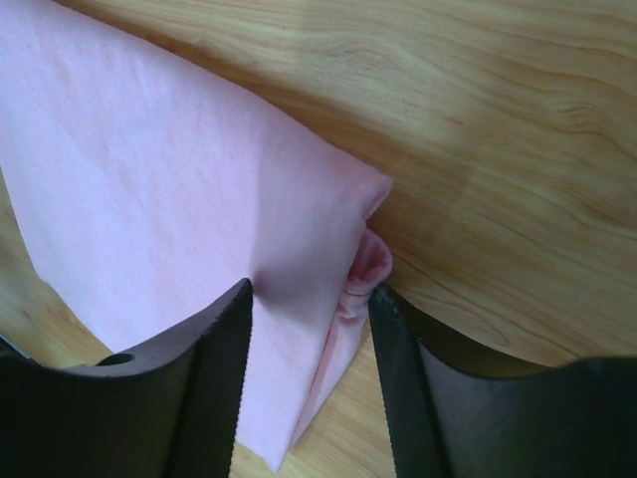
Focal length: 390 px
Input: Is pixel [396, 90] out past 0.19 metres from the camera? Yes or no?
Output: no
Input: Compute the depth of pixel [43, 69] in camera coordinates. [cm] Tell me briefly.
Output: Pixel [43, 69] sits 16.5 centimetres from the camera.
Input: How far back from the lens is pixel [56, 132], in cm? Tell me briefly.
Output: Pixel [56, 132] has a depth from the camera of 18.2 centimetres.
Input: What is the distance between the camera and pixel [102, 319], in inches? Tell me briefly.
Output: Pixel [102, 319] sits 9.9 inches from the camera.
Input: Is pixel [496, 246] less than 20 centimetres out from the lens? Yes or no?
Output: yes
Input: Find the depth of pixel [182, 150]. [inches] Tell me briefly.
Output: The z-distance from the camera to pixel [182, 150] is 5.6 inches.
